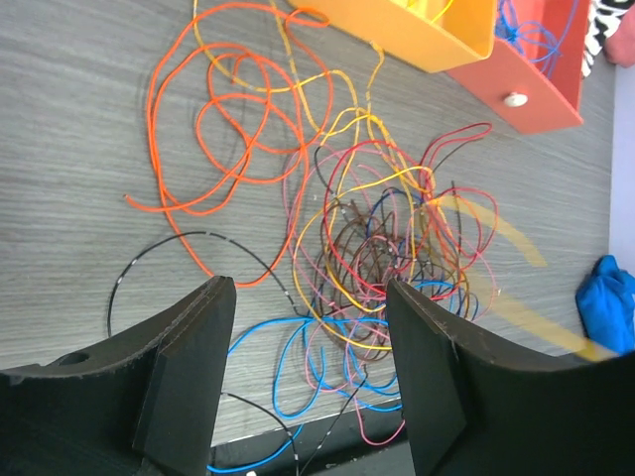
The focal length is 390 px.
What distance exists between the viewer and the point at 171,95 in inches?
9.33

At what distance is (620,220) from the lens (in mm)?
666

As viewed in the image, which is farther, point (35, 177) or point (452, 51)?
point (452, 51)

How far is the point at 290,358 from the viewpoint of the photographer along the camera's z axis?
0.952 feet

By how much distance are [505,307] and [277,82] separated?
0.372 metres

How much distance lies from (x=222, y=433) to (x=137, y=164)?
182 millimetres

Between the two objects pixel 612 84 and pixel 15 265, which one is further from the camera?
pixel 612 84

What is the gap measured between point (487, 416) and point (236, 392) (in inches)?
9.07

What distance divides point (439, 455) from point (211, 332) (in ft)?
0.227

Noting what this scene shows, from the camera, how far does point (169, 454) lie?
0.273ft

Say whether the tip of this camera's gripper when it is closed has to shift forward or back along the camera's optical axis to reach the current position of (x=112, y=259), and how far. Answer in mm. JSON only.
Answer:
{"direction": "forward", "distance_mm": 70}

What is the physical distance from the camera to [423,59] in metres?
0.345

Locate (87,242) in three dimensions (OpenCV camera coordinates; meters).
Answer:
(-0.126, 0.001, 0.212)

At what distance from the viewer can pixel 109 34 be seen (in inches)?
8.53

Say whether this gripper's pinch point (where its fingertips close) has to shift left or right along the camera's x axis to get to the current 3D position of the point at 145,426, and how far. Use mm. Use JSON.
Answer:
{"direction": "left", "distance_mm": 29}

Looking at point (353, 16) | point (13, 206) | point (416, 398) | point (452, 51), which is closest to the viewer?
point (416, 398)

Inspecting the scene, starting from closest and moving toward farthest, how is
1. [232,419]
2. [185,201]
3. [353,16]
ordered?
[185,201], [232,419], [353,16]

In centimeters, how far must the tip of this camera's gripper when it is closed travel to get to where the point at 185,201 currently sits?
13.0

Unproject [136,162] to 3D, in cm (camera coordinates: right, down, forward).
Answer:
(-10.6, -4.5, 22.6)

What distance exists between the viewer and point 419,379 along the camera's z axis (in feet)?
0.339

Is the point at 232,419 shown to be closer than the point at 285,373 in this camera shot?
Yes

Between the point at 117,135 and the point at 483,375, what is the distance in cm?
22.5

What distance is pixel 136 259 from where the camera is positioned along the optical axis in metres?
0.226

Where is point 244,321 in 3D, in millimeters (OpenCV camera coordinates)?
(-51, 56, 268)

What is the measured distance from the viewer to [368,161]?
0.332 metres

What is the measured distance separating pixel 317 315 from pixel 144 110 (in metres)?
0.185

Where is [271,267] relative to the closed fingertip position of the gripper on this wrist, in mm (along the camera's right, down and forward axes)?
(-30, 1, 128)
